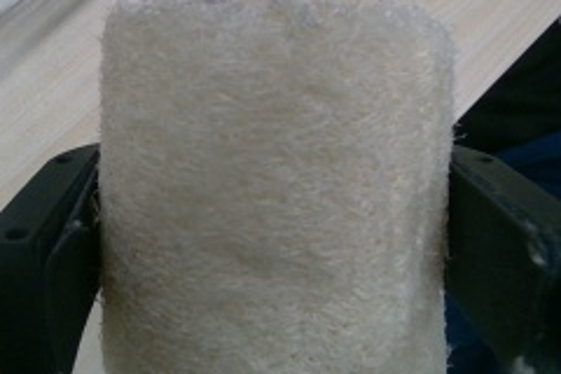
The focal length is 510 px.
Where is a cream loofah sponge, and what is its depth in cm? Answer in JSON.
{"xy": [274, 216], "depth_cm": 7.2}
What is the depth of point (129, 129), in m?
0.08
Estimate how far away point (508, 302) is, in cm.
7.3
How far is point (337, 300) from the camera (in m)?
0.07
